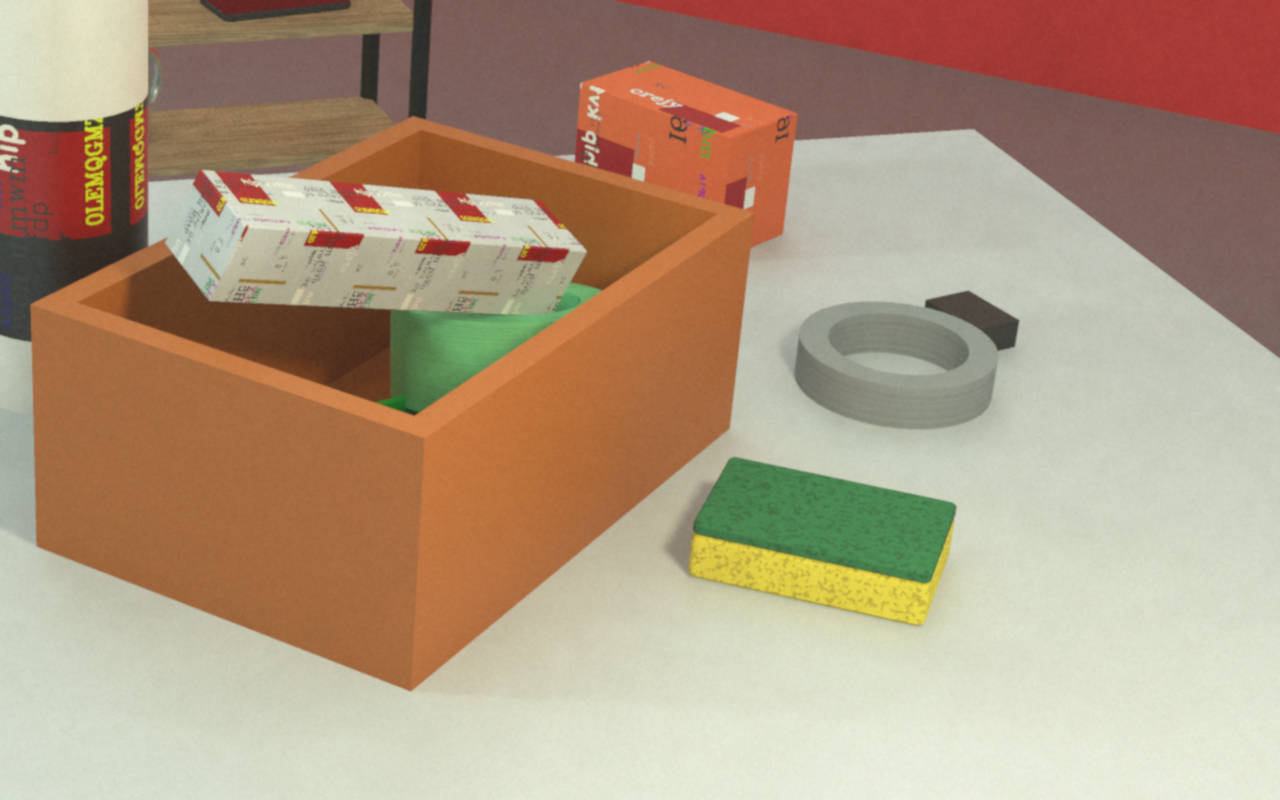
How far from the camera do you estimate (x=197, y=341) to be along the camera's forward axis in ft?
3.874

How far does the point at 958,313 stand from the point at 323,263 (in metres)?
0.445

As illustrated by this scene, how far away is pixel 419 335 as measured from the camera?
120.4 centimetres

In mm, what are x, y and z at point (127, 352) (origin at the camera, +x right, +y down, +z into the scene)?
(-216, -20, 1067)

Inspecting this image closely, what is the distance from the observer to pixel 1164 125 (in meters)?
4.361

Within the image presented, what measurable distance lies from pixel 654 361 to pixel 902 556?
15.1 centimetres

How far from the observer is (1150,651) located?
1.140m

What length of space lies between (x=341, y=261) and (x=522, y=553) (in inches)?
5.94

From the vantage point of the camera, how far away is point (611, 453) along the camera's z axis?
1.175m

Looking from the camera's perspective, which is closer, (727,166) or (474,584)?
(474,584)

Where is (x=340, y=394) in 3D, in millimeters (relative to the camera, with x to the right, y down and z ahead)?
(-122, -2, 1034)

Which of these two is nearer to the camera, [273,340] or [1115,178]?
[273,340]

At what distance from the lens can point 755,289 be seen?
1.461 m

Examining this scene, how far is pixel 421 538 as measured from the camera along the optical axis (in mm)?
1028

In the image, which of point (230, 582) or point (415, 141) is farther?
point (415, 141)

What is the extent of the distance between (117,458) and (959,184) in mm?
715

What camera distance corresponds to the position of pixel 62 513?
1122mm
